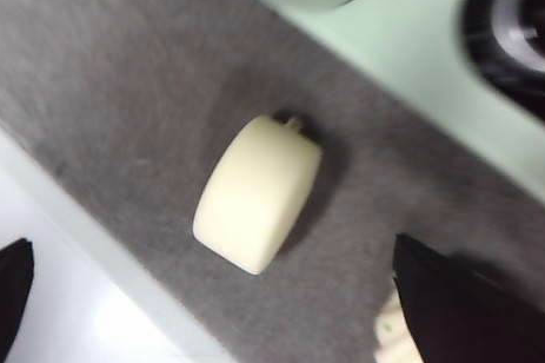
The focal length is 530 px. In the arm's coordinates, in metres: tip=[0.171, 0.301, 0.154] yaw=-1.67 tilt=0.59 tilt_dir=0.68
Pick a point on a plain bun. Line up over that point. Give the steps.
Plain bun: at (257, 193)
Going straight down, the gripper lands at: (334, 204)
Error right in the image ≈ -0.023 m
Error up in the image ≈ 0.006 m
Image right, in the arm's axes = (cos(yaw), sin(yaw)) = (cos(-1.67), sin(-1.67)) = (-0.099, -0.995)
Image up, in the arm's axes = (-sin(yaw), cos(yaw)) = (0.995, -0.099)
Move = error right · image right + error up · image up = -0.023 · (-0.099, -0.995) + 0.006 · (0.995, -0.099) = (0.008, 0.022) m
Goal = tip + move = (0.171, 0.301) + (0.008, 0.022) = (0.179, 0.323) m
Distance to move = √(0.008² + 0.022²) = 0.023 m
Lined up to begin with (within 0.02 m)? 0.023 ≥ 0.02, so no
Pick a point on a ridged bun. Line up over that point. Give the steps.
Ridged bun: at (404, 356)
Going straight down, the gripper lands at: (334, 204)
Error right in the image ≈ 0.030 m
Error up in the image ≈ -0.057 m
Image right, in the arm's axes = (cos(yaw), sin(yaw)) = (cos(-1.67), sin(-1.67)) = (-0.099, -0.995)
Image up, in the arm's axes = (-sin(yaw), cos(yaw)) = (0.995, -0.099)
Move = error right · image right + error up · image up = 0.030 · (-0.099, -0.995) + (-0.057) · (0.995, -0.099) = (-0.060, -0.024) m
Goal = tip + move = (0.171, 0.301) + (-0.060, -0.024) = (0.111, 0.277) m
Distance to move = √((-0.060)² + (-0.024)²) = 0.065 m
Lined up to begin with (within 0.02 m)? 0.065 ≥ 0.02, so no
